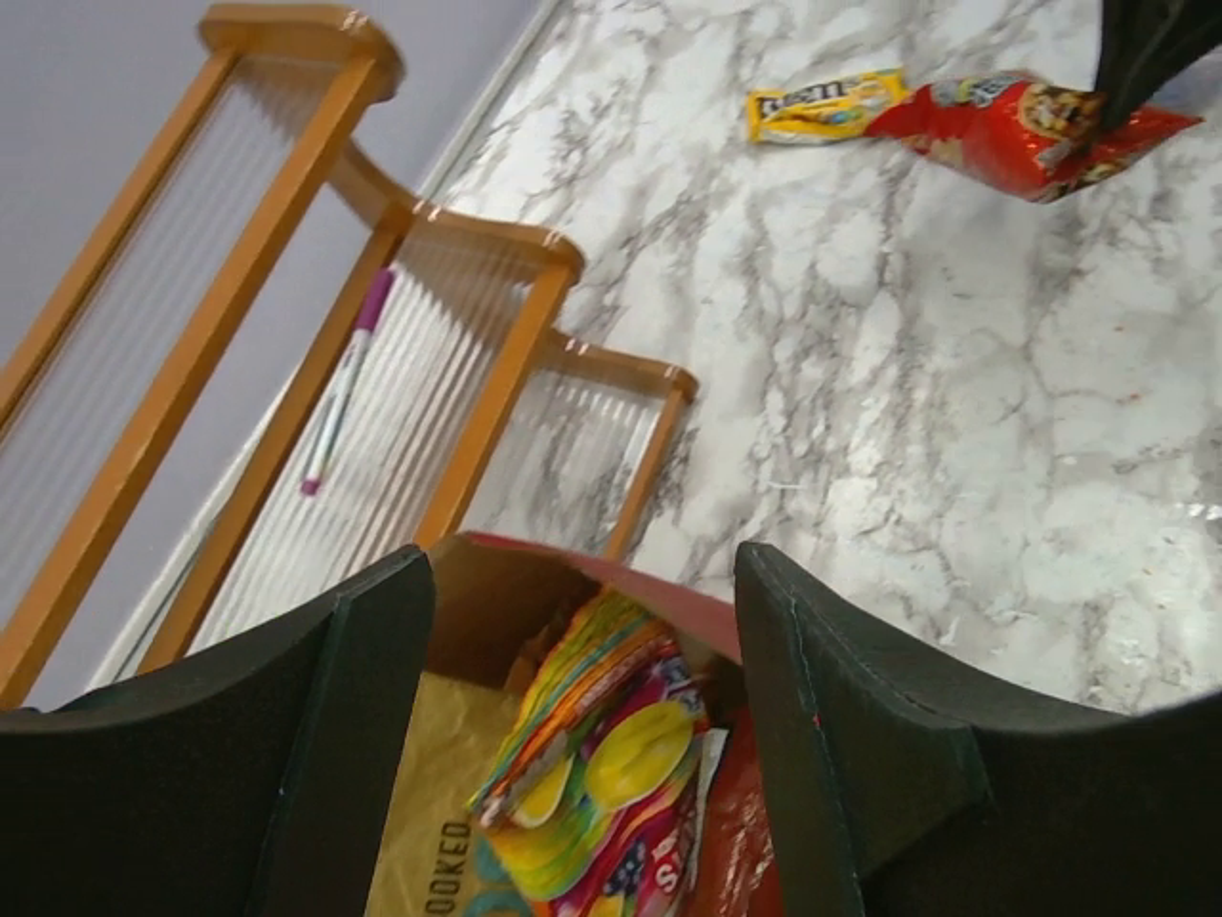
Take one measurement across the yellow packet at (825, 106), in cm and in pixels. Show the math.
Actual size ≈ 4.6 cm
Endpoints: (822, 83), (832, 142)
Size in the image = sqrt((832 - 822)^2 + (142 - 83)^2) = 60 px
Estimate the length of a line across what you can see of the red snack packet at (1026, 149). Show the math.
Actual size ≈ 5.4 cm
Endpoints: (1015, 194), (1044, 83)
Size in the image = sqrt((1044 - 1015)^2 + (194 - 83)^2) = 115 px
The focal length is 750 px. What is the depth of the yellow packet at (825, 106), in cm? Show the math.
Distance from the camera = focal length * actual size / size in the image = 750 * 4.6 / 60 = 57.5 cm
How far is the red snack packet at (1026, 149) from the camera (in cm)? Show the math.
Distance from the camera = focal length * actual size / size in the image = 750 * 5.4 / 115 = 35.2 cm
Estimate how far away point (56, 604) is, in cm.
25.1
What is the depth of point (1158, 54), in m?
0.333
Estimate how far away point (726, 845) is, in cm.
23.9
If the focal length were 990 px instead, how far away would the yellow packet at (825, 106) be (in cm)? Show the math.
Distance from the camera = focal length * actual size / size in the image = 990 * 4.6 / 60 = 75.9 cm
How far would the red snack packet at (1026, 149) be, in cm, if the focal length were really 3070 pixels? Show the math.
Distance from the camera = focal length * actual size / size in the image = 3070 * 5.4 / 115 = 144.2 cm
